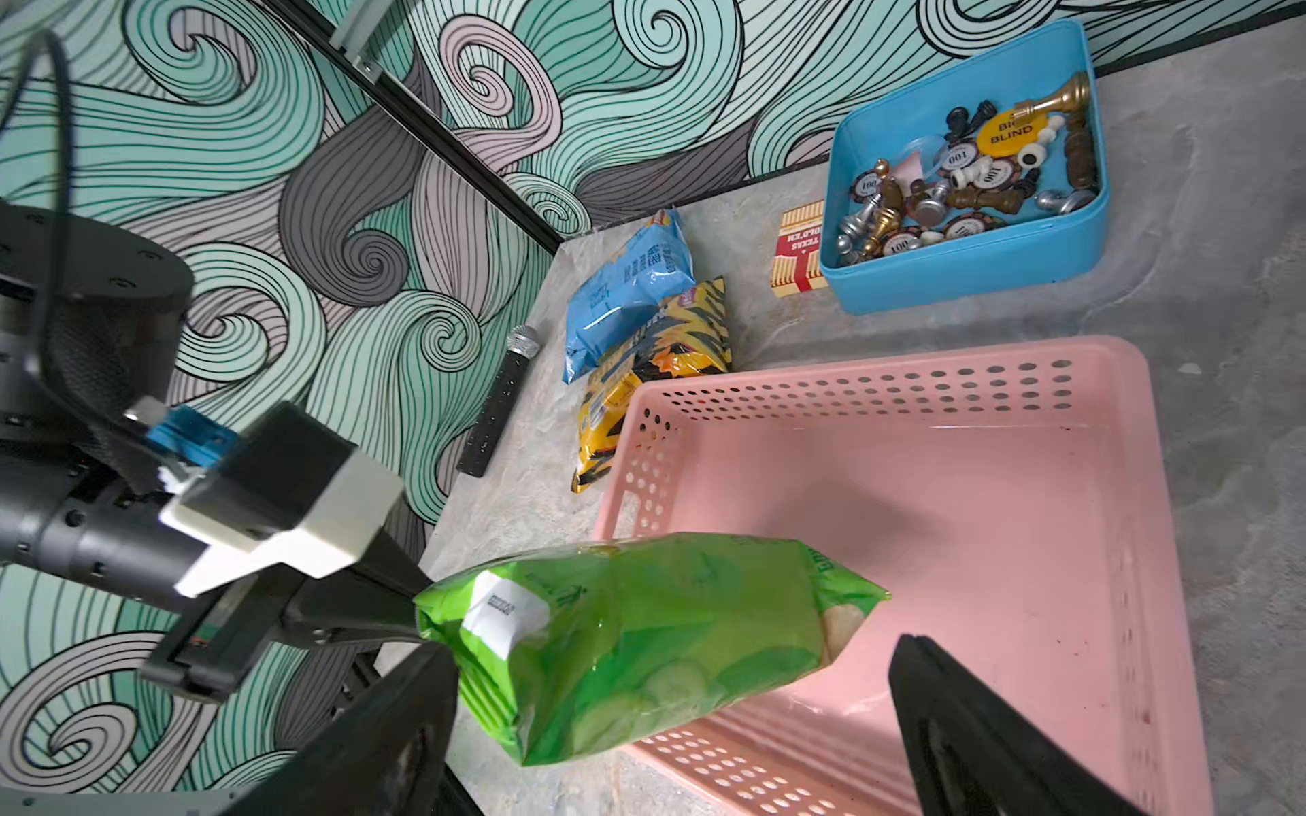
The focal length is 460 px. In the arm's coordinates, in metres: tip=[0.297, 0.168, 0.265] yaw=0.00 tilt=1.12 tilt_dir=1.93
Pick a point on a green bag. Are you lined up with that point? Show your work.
Green bag: at (605, 641)
Spot straight below the gripper: (921, 688)
Error right in the image ≈ -0.055 m
Error up in the image ≈ 0.010 m
Image right, in the arm's axes = (cos(yaw), sin(yaw)) = (cos(0.00), sin(0.00)) = (1.000, 0.000)
Image up, in the arm's axes = (-sin(yaw), cos(yaw)) = (0.000, 1.000)
Move = error right · image right + error up · image up = -0.055 · (1.000, 0.000) + 0.010 · (0.000, 1.000) = (-0.055, 0.010) m
Target = tip + move = (0.297, 0.168) + (-0.055, 0.010) = (0.242, 0.178) m
Length of the move = √((-0.055)² + 0.010²) = 0.056 m
Lined up (within 0.02 m)? 0.056 ≥ 0.02, so no
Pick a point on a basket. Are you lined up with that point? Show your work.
Basket: at (968, 471)
Spot straight below the gripper: (921, 688)
Error right in the image ≈ 0.059 m
Error up in the image ≈ 0.118 m
Image right, in the arm's axes = (cos(yaw), sin(yaw)) = (cos(0.00), sin(0.00)) = (1.000, 0.000)
Image up, in the arm's axes = (-sin(yaw), cos(yaw)) = (0.000, 1.000)
Move = error right · image right + error up · image up = 0.059 · (1.000, 0.000) + 0.118 · (0.000, 1.000) = (0.059, 0.118) m
Target = tip + move = (0.297, 0.168) + (0.059, 0.118) = (0.356, 0.286) m
Length of the move = √(0.059² + 0.118²) = 0.132 m
Lined up (within 0.02 m)? 0.132 ≥ 0.02, so no
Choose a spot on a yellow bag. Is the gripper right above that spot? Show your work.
Yellow bag: at (677, 344)
Spot straight below the gripper: (921, 688)
Error right in the image ≈ -0.126 m
Error up in the image ≈ 0.256 m
Image right, in the arm's axes = (cos(yaw), sin(yaw)) = (cos(0.00), sin(0.00)) = (1.000, 0.000)
Image up, in the arm's axes = (-sin(yaw), cos(yaw)) = (0.000, 1.000)
Move = error right · image right + error up · image up = -0.126 · (1.000, 0.000) + 0.256 · (0.000, 1.000) = (-0.126, 0.256) m
Target = tip + move = (0.297, 0.168) + (-0.126, 0.256) = (0.171, 0.424) m
Length of the move = √((-0.126)² + 0.256²) = 0.285 m
Lined up (within 0.02 m)? 0.285 ≥ 0.02, so no
